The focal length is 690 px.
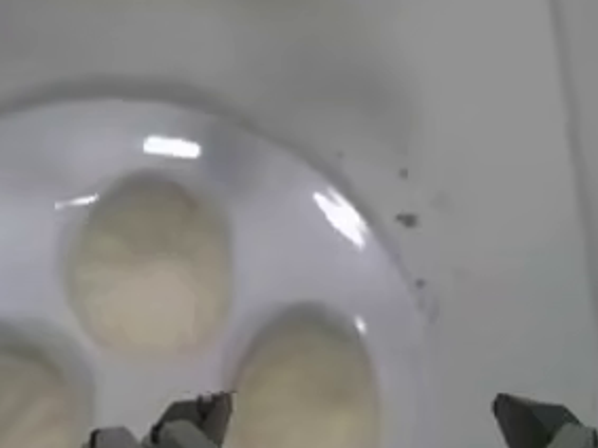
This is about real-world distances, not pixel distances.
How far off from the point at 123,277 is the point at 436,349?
0.629 ft

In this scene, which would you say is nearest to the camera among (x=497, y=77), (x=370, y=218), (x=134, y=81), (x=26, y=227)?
(x=26, y=227)

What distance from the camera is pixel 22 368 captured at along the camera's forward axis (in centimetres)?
31.4

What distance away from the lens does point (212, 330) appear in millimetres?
359

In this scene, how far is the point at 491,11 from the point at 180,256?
291 millimetres

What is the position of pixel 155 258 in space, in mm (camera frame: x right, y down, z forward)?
(-72, 18, 353)

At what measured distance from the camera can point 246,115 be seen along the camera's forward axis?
1.303 ft

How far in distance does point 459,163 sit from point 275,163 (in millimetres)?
140

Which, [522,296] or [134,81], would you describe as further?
[522,296]

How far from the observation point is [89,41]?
369mm

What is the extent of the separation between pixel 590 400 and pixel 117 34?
379 millimetres

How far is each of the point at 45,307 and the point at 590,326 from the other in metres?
0.355

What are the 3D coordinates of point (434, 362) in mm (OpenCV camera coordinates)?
(83, 84, 416)

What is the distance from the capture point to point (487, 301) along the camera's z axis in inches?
17.34

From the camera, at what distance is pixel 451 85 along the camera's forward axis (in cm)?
46.3

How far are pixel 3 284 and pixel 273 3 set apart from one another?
22.2 centimetres

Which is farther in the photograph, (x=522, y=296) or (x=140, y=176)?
(x=522, y=296)

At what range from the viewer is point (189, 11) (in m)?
0.395

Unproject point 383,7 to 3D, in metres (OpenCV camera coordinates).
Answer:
(0.056, -0.141, 0.452)

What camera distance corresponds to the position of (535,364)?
1.464ft

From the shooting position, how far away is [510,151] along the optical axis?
1.552 feet

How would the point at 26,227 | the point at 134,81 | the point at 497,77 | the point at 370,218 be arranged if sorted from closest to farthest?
the point at 26,227
the point at 134,81
the point at 370,218
the point at 497,77

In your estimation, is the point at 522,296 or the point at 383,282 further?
the point at 522,296
